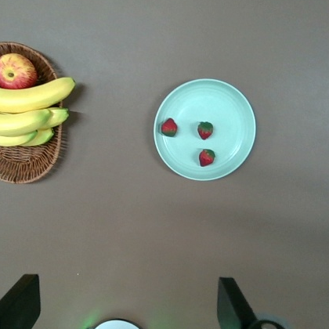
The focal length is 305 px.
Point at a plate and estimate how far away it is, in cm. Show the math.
Pixel: (232, 102)
Opposite edges: (153, 130), (255, 130)
Size in pixels = 255 - 153 = 102 px
Actual size ~ 20.0 cm
Distance from the camera = focal length * actual size / size in pixels = 305 * 20.0 / 102 = 59.8 cm
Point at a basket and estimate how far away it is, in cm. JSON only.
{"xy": [13, 160], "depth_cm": 65.8}
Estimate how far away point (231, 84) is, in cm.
59.6
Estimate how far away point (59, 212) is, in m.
0.689
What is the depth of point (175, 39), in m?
0.585
